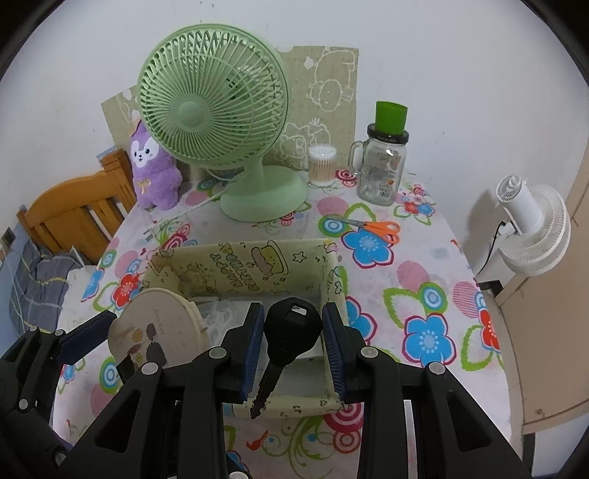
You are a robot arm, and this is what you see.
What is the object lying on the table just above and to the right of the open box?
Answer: A pair of scissors
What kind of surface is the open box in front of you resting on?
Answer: It is resting on a table covered with a colourful flower-patterned cloth.
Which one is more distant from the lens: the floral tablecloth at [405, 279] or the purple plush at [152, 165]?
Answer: Ranking the floral tablecloth at [405, 279] and the purple plush at [152, 165] by depth, the farther comes out as the purple plush.
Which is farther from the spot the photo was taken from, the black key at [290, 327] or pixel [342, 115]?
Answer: Comparing how far the black key at [290, 327] and pixel [342, 115] are from the camera, the farther is pixel [342, 115].
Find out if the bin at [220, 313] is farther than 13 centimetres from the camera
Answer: yes
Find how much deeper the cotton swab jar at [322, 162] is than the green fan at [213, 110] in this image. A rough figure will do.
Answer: With the green fan at [213, 110] set to zero depth, the cotton swab jar at [322, 162] sits at 20 centimetres.
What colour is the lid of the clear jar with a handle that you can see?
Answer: The jar's lid is green.
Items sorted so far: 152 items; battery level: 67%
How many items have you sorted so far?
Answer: I have sorted 152 items so far.
